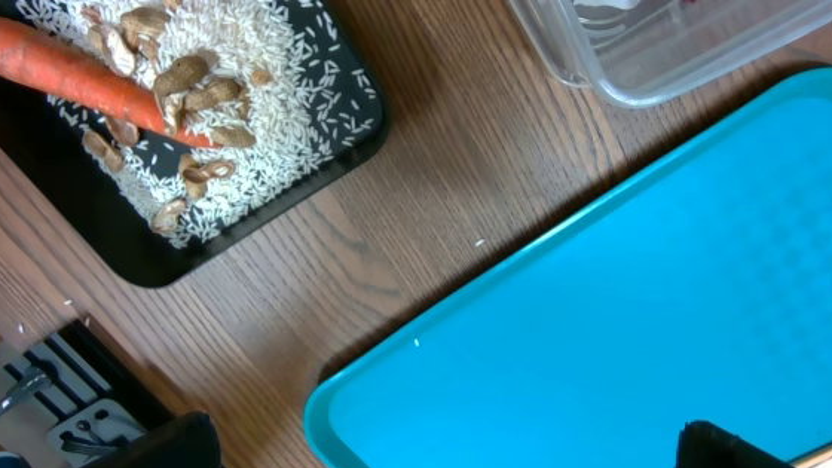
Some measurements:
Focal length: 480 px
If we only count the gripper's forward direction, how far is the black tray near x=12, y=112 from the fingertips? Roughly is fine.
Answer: Around 21 cm.
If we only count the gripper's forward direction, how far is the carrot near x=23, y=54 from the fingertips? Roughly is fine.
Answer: Around 20 cm.
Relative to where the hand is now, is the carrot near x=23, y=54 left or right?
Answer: Left.
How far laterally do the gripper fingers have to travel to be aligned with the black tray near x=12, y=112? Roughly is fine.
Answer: Left: 25 cm.
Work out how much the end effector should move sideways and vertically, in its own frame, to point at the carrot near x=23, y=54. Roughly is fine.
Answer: Left: 22 cm, then up: 6 cm.
